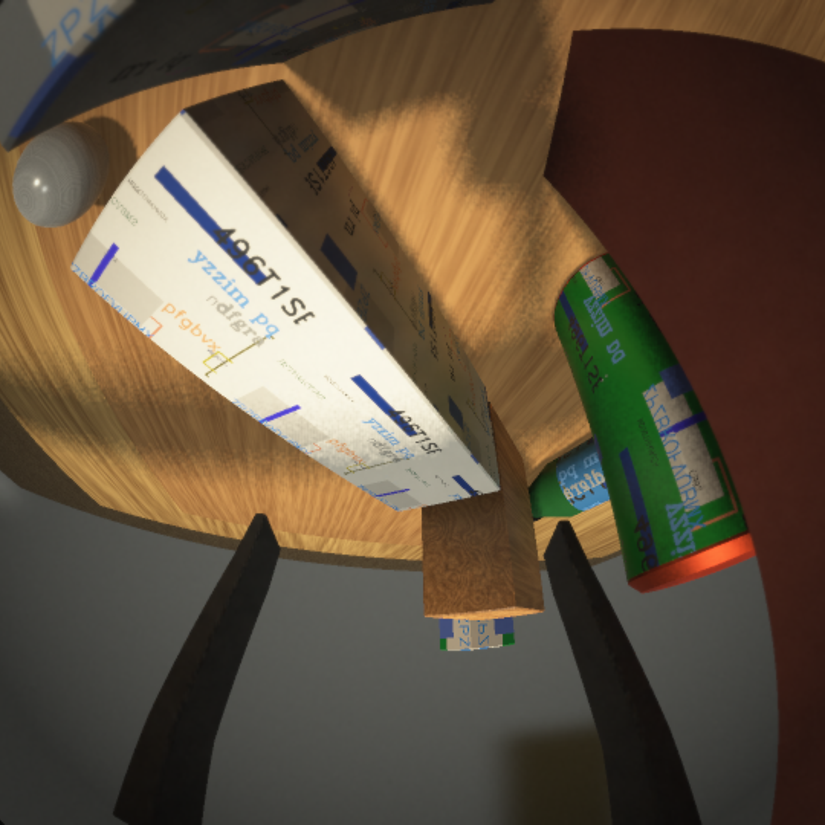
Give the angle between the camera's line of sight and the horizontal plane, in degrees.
35°
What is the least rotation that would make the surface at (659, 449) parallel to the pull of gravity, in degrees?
0°
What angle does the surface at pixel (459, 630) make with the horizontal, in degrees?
90°
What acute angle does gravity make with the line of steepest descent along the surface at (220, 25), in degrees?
0°
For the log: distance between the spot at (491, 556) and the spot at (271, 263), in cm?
15 cm
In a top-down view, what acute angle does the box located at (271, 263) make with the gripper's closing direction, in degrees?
62°
